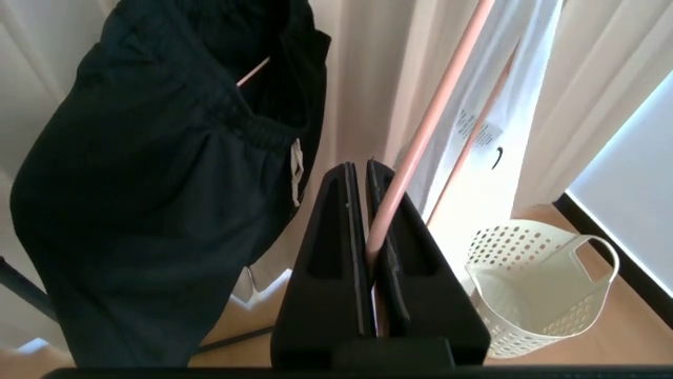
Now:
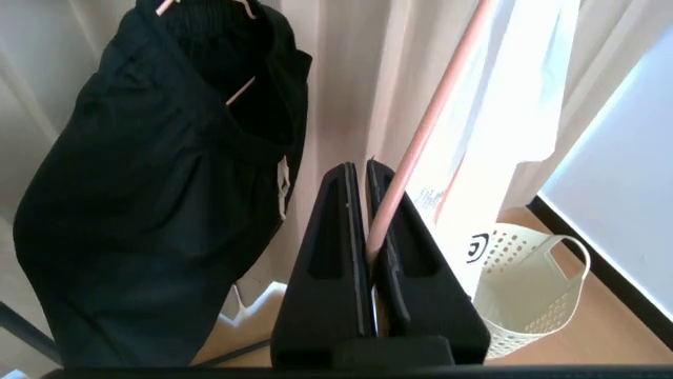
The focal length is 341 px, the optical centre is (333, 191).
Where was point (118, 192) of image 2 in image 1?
[120, 169]
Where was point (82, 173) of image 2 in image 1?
[82, 147]
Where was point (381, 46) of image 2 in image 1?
[404, 29]
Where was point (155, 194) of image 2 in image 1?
[159, 173]
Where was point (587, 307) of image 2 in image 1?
[615, 313]
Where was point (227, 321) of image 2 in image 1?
[240, 303]
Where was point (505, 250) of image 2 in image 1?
[526, 247]
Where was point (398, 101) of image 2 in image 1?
[420, 88]
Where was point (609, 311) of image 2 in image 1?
[637, 317]
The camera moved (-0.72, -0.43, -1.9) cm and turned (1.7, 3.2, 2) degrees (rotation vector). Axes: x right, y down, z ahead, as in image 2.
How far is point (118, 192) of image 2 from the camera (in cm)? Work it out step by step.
Match in image 1: (120, 169)
Lens distortion: small
Without the rotation = (120, 169) rotated by (-1.7, -3.2, -2) degrees = (92, 187)
Disparity in x = 92 - 118 = -26 px
Pixels from centre = 92 - 333 = -241 px
Depth = (focal length · move right - pixels from centre · move ahead) / disparity = (341 · (-0.72) - (-241) · (-1.9)) / (-26) = (-245.52 - 457.9) / (-26) = -703.42 / (-26) = 27.1 cm
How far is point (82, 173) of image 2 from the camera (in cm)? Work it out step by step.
Match in image 1: (82, 147)
Lens distortion: small
Without the rotation = (82, 147) rotated by (-1.7, -3.2, -2) degrees = (51, 165)
Disparity in x = 51 - 82 = -31 px
Pixels from centre = 51 - 333 = -282 px
Depth = (focal length · move right - pixels from centre · move ahead) / disparity = (341 · (-0.72) - (-282) · (-1.9)) / (-31) = (-245.52 - 535.8) / (-31) = -781.32 / (-31) = 25.2 cm
